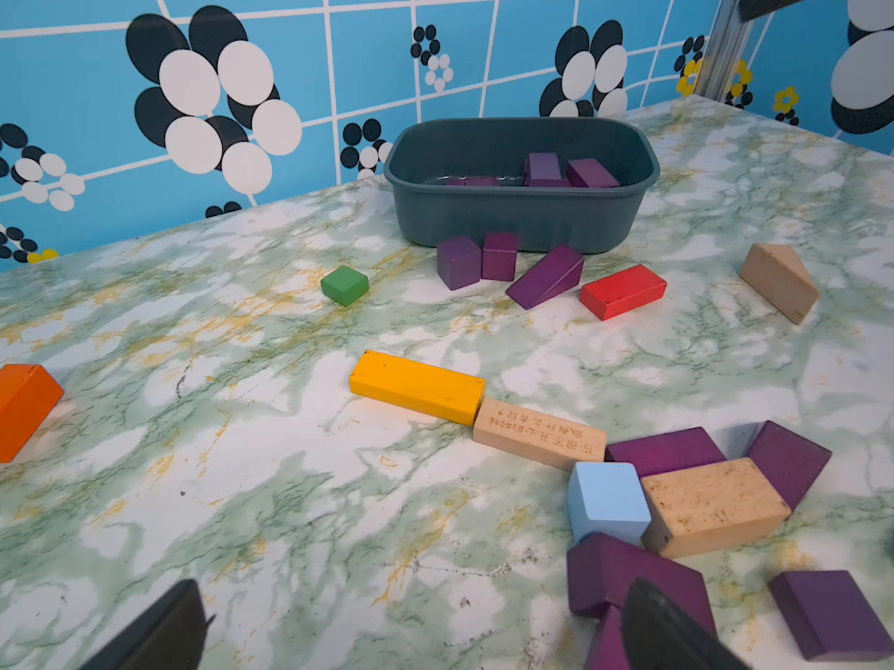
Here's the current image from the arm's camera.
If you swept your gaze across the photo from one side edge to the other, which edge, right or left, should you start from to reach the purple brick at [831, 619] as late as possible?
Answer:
left
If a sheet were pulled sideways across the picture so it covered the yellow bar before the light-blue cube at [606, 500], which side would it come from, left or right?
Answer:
left
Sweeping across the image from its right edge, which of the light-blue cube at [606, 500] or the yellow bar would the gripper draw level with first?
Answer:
the light-blue cube
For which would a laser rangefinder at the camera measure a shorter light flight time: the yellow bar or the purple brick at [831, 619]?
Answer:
the purple brick
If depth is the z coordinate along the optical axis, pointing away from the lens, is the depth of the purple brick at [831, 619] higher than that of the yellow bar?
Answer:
no
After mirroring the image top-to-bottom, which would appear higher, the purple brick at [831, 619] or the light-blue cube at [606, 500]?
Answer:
the purple brick
